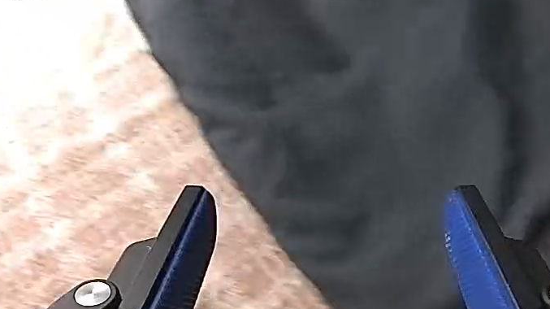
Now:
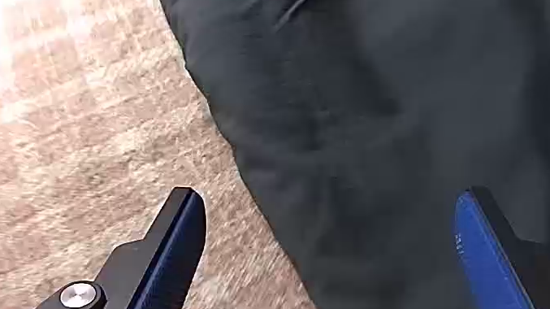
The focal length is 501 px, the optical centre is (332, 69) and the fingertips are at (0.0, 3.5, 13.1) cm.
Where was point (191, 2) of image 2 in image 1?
out of view
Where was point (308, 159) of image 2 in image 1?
[263, 116]
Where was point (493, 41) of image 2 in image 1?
out of view
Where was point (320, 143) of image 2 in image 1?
[274, 101]
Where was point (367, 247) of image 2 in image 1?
[327, 189]
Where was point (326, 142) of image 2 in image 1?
[280, 99]
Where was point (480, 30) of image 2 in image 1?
out of view
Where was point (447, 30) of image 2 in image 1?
out of view
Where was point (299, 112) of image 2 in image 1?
[252, 75]
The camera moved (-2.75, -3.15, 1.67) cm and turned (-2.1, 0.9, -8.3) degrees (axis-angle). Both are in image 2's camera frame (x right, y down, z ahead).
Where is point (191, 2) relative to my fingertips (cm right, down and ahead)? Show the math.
Same point in image 1: out of view, so can't triangulate
Depth by eye ≈ 25.6 cm
Right of the camera ≈ -7.5 cm
Down from the camera ≈ -3.5 cm
Offset = (right, down, depth) − fingertips = (-7.5, -3.5, 25.6) − (0.0, 3.5, 13.1) = (-7.5, -7.0, 12.5) cm
Would closing now pinch that exact spot? no
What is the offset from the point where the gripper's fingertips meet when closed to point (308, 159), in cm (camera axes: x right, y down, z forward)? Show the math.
Same point in image 1: (263, 116)
Lens distortion: small
Corrected for the turn = (263, 116) rotated by (2.1, -0.9, 8.3) degrees = (250, 87)
Parallax in y = 87 − 159 = -72 px
Pixels from centre = 87 − 69 = 18 px
Depth = (focal length × move down − pixels from centre × move ahead) ÷ parallax = (501 × (-3.15) − 18 × 1.67) ÷ (-72) = (-1578.15 − 30.06) ÷ (-72) = -1608.21 ÷ (-72) = 22.3 cm
Right of the camera = (x − centre x) × depth ÷ focal length = (308 − 332) × 22.3 ÷ 501 = -1.1 cm
Down from the camera = (y − centre y) × depth ÷ focal length = (159 − 69) × 22.3 ÷ 501 = 4.0 cm
Offset = (right, down, depth) − fingertips = (-1.1, 4.0, 22.3) − (0.0, 3.5, 13.1) = (-1.1, 0.5, 9.2) cm
Would closing now pinch that exact spot? no
